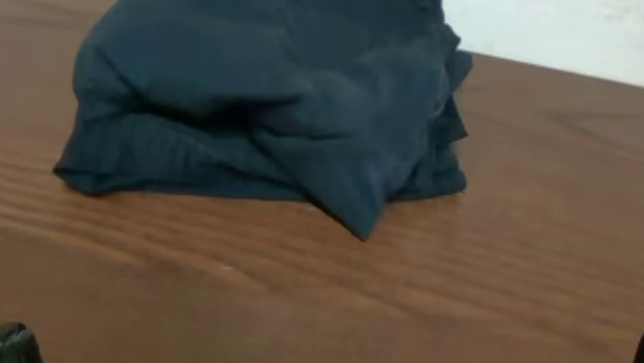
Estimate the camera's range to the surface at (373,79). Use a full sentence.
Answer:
In this image, the depth of the surface at (373,79) is roughly 37.0 centimetres.
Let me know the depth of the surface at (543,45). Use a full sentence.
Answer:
The distance between the lens and the surface at (543,45) is 58.9 centimetres.
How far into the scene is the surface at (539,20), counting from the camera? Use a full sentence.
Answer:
The image puts the surface at (539,20) at a depth of 57.5 centimetres.
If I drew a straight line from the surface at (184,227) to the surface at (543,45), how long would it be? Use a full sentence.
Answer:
The 3D distance between the surface at (184,227) and the surface at (543,45) comes to 40.4 centimetres.
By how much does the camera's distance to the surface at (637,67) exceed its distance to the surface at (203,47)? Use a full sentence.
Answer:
The distance from the camera to the surface at (637,67) exceeds that to the surface at (203,47) by 24.3 centimetres.
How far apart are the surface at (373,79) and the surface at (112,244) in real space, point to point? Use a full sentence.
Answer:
A straight line from the surface at (373,79) to the surface at (112,244) would be 17.0 centimetres long.
